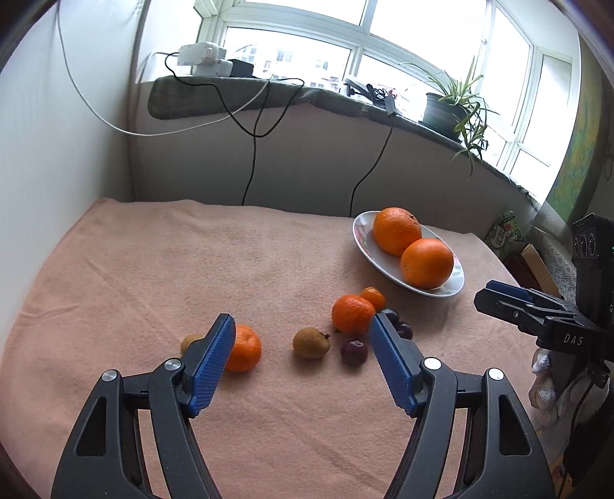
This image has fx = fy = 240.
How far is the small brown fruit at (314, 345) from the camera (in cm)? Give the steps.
True size ≈ 2.9 cm
Edges: (294, 335), (327, 352)
Size in pixels = sqrt((327 - 294)^2 + (352 - 335)^2) = 37 px
Distance = focal length * true size / size in pixels = 240 * 2.9 / 37 = 18.8 cm
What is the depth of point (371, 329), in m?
0.111
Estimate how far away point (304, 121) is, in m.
0.393
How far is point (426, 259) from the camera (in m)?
0.240
